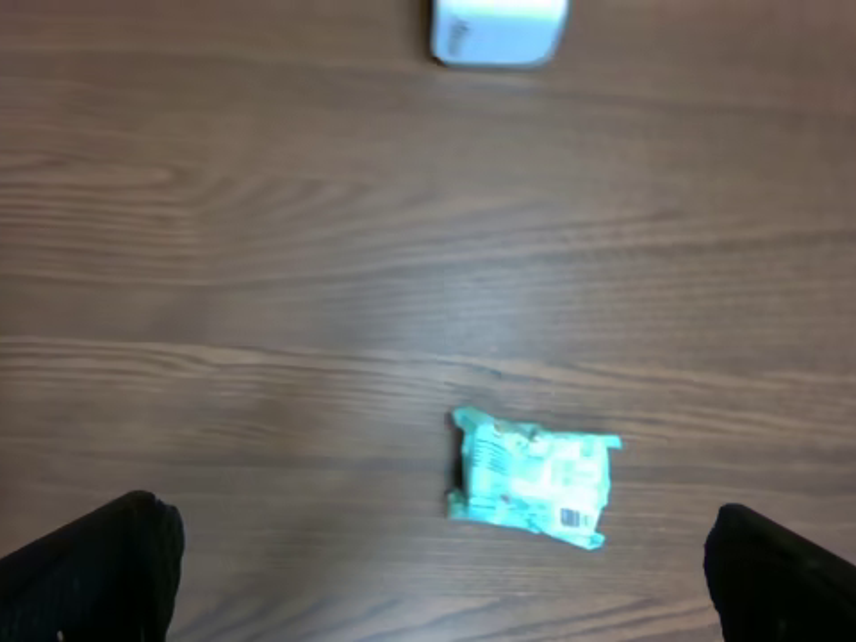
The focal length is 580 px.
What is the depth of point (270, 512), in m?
0.386
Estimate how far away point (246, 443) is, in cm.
38.9
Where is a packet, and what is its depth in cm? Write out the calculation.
Location: (530, 480)
Endpoints: (451, 463), (609, 493)
Apparent size = √((609 − 451)² + (493 − 463)²) = 161 px
True size ≈ 10.9 cm
Depth = focal length × true size ÷ apparent size = 580 × 10.9 ÷ 161 = 39.3 cm
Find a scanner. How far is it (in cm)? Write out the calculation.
Location: (500, 31)
Endpoints: (428, 34), (562, 34)
Apparent size = 562 − 428 = 134 px
True size ≈ 9.5 cm
Depth = focal length × true size ÷ apparent size = 580 × 9.5 ÷ 134 = 41.1 cm
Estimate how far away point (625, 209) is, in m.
0.441
